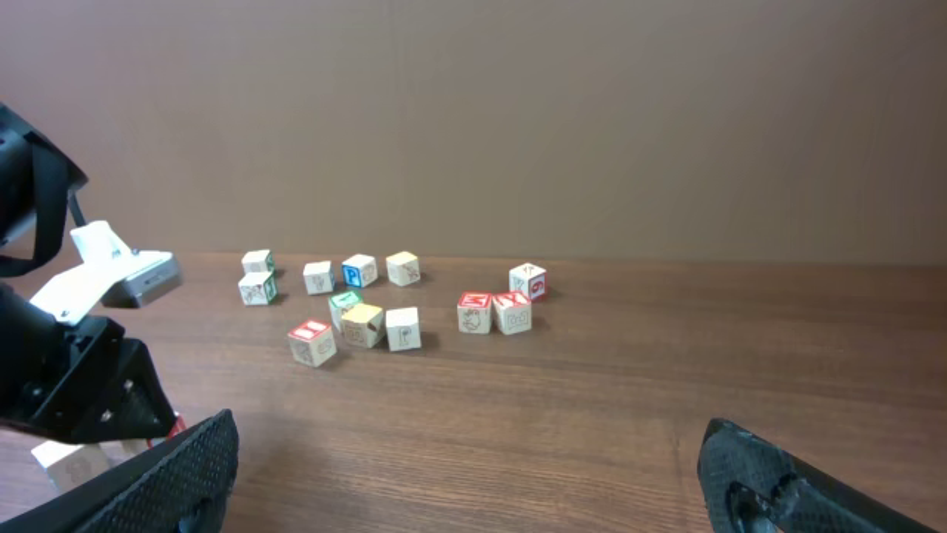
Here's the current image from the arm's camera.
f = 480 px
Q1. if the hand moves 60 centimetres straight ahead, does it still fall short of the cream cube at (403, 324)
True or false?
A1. False

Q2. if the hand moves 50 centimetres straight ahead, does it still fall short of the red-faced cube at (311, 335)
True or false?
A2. False

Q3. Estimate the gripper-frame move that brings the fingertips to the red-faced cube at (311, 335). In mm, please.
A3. 146 left, 170 down, 301 forward

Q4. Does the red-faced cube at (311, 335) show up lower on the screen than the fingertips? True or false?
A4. False

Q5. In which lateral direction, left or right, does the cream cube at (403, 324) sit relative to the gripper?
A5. left

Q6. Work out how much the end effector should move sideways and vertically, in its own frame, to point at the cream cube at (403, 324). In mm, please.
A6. 63 left, 166 down

